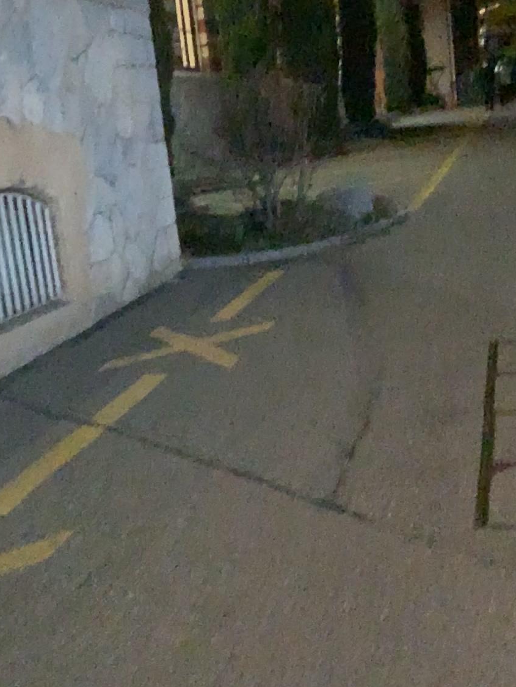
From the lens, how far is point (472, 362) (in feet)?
15.6

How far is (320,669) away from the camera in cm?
244

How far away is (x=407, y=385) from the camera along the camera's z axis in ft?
15.0

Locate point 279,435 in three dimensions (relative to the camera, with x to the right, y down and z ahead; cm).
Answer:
(9, 39, 417)

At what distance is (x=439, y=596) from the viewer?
275cm

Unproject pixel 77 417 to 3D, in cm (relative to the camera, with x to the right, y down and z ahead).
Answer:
(-84, 35, 454)

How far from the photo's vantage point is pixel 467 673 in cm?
238

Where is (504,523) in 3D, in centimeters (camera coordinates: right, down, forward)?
(78, 57, 315)

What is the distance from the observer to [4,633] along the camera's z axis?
275 centimetres

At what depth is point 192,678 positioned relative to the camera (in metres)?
2.45

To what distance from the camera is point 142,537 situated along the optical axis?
3.26m

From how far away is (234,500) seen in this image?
11.5 ft
